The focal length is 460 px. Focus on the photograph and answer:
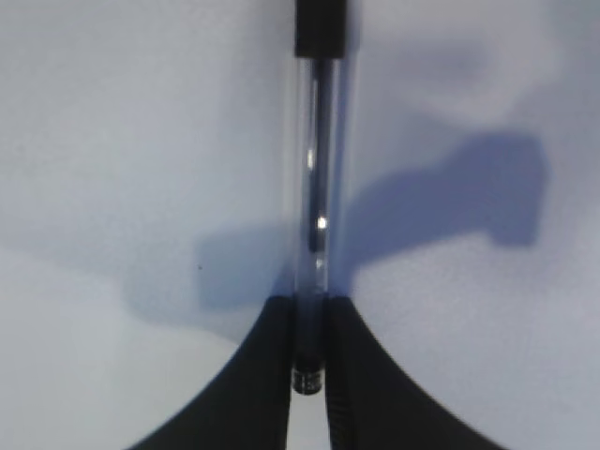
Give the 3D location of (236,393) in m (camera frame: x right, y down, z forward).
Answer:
(-0.010, 0.030, 0.076)

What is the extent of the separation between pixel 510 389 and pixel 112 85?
12.1 centimetres

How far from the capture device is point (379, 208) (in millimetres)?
105

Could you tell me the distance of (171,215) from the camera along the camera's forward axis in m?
0.106

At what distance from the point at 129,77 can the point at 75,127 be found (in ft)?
0.055

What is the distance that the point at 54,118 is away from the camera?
9.9cm

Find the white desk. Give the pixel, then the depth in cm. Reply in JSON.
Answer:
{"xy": [112, 141], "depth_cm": 10.1}

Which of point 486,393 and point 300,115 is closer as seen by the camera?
point 300,115

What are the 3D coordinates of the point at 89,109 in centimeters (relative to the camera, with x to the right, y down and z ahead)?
(-4.5, -2.1, 9.9)

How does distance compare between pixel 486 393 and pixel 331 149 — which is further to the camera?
pixel 486 393

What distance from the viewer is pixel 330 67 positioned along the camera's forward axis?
95 mm

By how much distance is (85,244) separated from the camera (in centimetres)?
10.9

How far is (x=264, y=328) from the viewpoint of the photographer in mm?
99

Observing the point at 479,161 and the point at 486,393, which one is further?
the point at 486,393

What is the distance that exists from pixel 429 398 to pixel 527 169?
5.6cm

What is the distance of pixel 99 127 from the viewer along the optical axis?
10.0cm

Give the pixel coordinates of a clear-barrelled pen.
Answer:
[316, 187]

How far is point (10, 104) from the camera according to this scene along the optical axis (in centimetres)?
9.8
